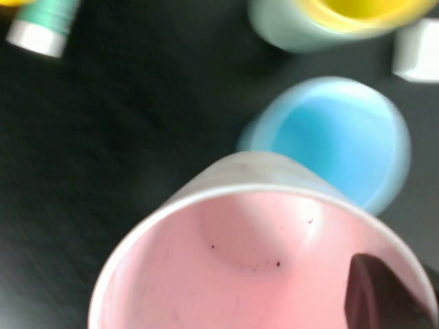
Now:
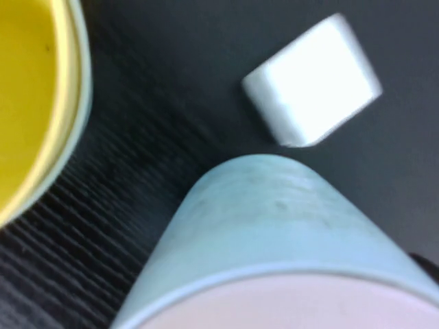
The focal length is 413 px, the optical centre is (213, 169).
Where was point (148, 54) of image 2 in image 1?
out of view
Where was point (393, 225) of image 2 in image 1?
out of view
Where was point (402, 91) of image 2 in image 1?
out of view
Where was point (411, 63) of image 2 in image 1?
out of view
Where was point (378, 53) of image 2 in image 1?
out of view
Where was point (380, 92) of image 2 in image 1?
out of view
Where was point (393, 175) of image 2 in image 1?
out of view
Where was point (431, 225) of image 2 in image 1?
out of view
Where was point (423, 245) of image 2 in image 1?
out of view
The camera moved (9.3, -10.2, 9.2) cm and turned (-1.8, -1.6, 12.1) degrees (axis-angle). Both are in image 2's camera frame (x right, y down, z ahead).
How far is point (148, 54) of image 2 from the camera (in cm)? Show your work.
In image 1: out of view, so can't triangulate
Estimated depth ≈ 20.2 cm
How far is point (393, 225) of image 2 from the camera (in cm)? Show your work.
In image 1: out of view, so can't triangulate
Estimated depth ≈ 24.2 cm
